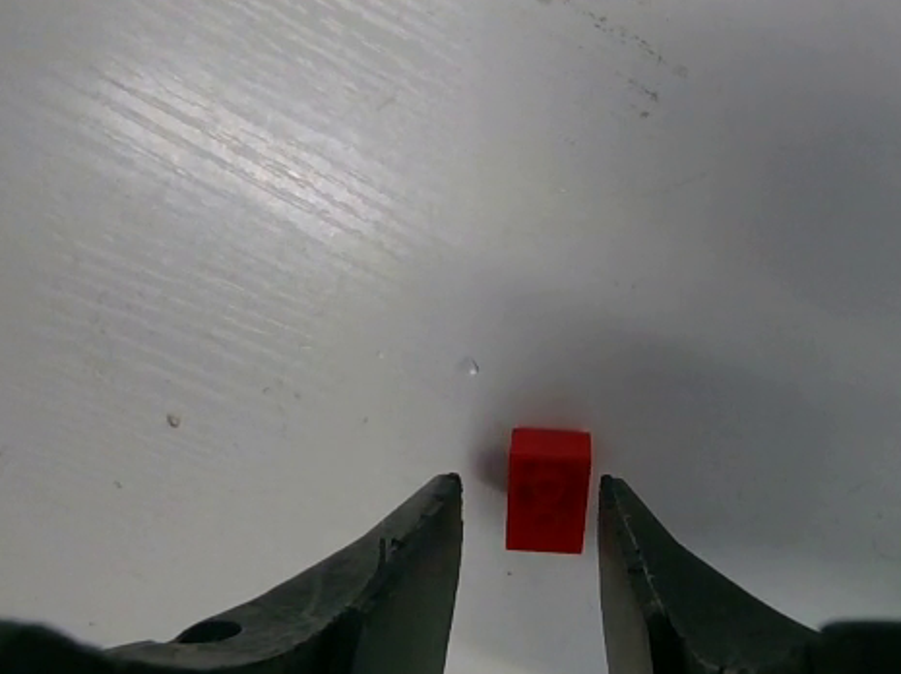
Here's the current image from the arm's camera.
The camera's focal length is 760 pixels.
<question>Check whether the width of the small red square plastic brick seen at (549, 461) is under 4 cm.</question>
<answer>Yes.</answer>
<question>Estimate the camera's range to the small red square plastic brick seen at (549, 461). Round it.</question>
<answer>15 cm.</answer>
